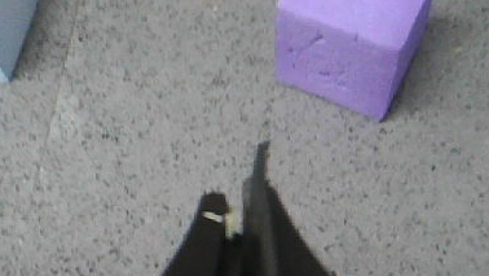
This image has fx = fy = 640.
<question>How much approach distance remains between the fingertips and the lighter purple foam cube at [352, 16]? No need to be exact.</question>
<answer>171 mm</answer>
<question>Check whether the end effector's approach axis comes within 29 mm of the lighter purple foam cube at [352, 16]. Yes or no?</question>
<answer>no</answer>
